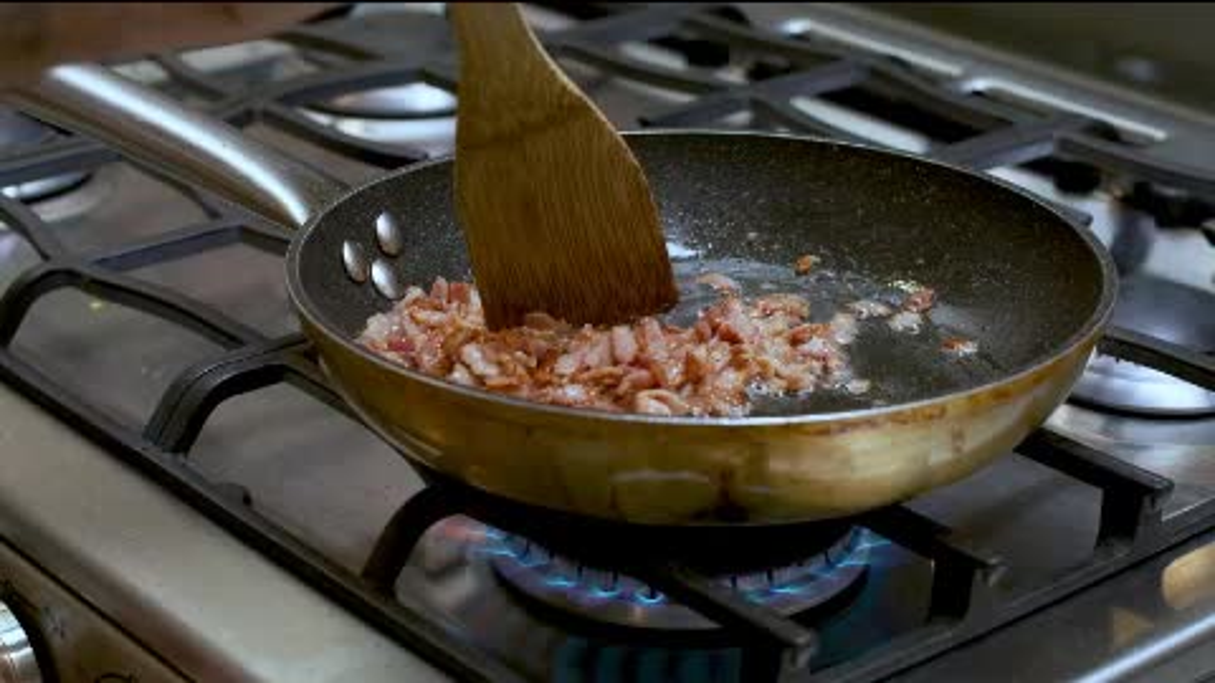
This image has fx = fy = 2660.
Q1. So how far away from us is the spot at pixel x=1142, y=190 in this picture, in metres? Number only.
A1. 1.041

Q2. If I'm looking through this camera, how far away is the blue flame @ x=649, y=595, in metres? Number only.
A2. 0.779

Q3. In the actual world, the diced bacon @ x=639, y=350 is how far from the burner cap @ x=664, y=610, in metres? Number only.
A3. 0.094

